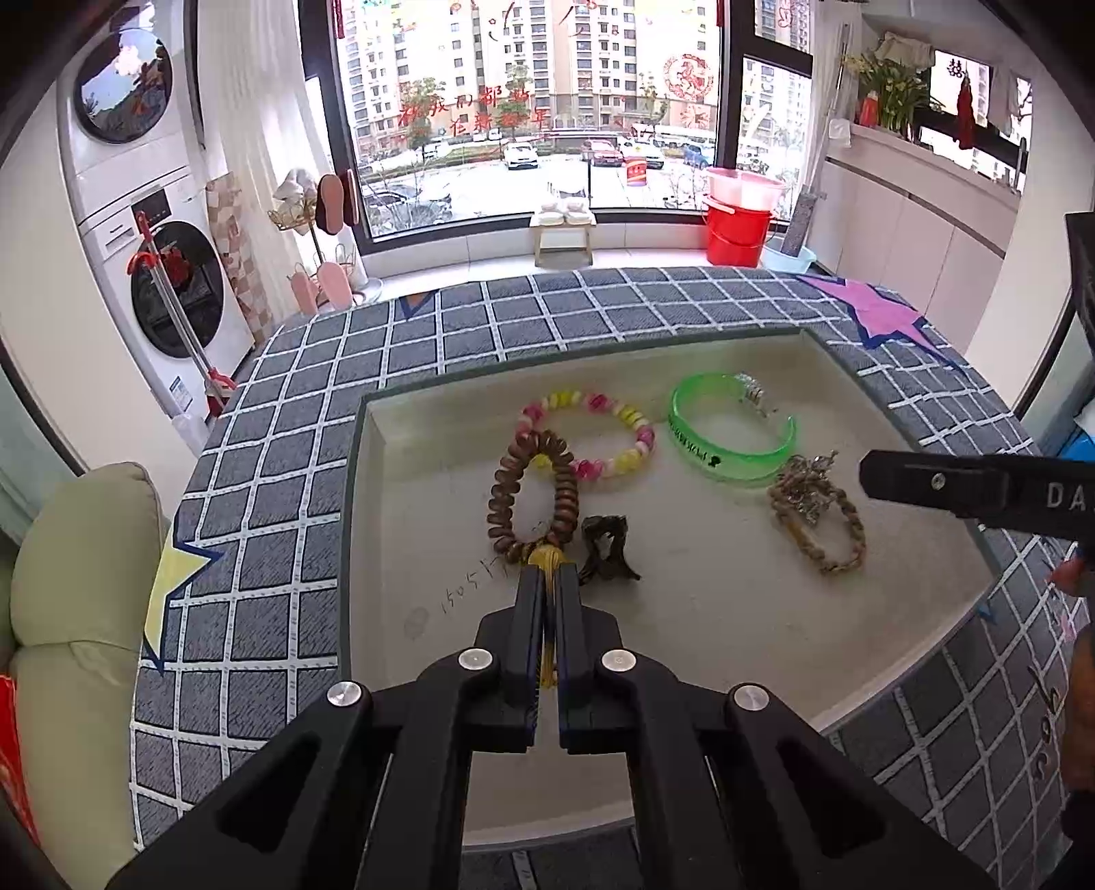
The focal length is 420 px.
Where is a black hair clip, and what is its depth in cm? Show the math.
Position in the image: (606, 549)
Edges: (605, 515), (610, 579)
Apparent size = √((610 − 605)² + (579 − 515)²) = 64 px
True size ≈ 2.6 cm
Depth = focal length × true size ÷ apparent size = 420 × 2.6 ÷ 64 = 17.1 cm
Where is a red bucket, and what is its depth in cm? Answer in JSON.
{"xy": [741, 229], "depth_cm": 146.7}
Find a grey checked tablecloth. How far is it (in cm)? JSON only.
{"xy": [274, 549], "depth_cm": 18.6}
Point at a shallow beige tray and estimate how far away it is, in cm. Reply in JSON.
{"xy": [720, 616], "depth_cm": 15.5}
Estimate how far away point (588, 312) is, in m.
0.32
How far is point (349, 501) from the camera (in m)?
0.17
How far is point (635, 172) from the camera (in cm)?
157.7
